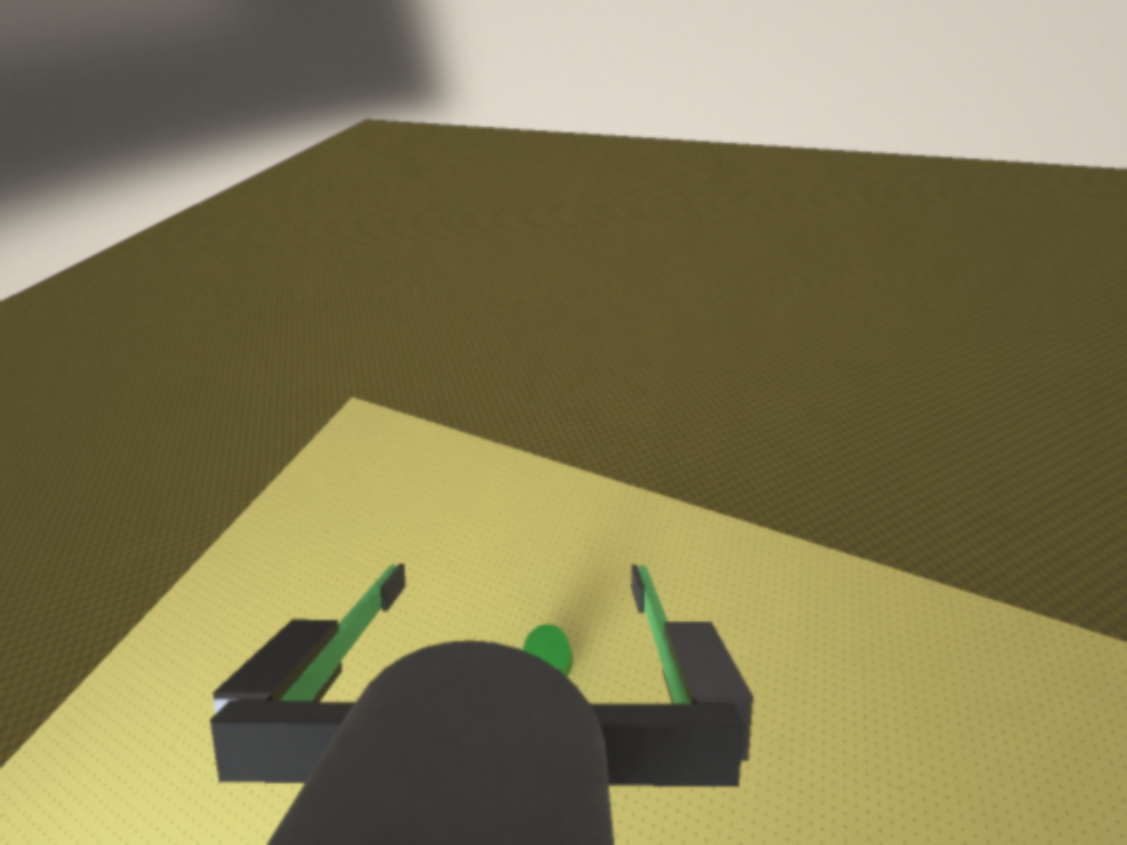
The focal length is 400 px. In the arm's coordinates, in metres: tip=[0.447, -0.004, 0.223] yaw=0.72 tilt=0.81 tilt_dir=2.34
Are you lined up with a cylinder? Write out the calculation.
Cylinder: at (550, 646)
Spot straight below the gripper: (560, 662)
Offset right in the picture ~ -0.009 m
Offset up in the picture ~ 0.014 m
Picture right, in the arm's axes = (cos(yaw), sin(yaw)) = (cos(0.72), sin(0.72)) = (0.752, 0.659)
Picture up, in the arm's axes = (-sin(yaw), cos(yaw)) = (-0.659, 0.752)
Move = offset right * picture right + offset up * picture up = -0.009 * (0.752, 0.659) + 0.014 * (-0.659, 0.752) = (-0.016, 0.005) m
Target = tip + move = (0.447, -0.004) + (-0.016, 0.005) = (0.431, 0.001) m
Distance to move = sqrt((-0.016)**2 + 0.005**2) = 0.017 m
Lined up (within 0.02 m)? 0.017 < 0.02, so yes
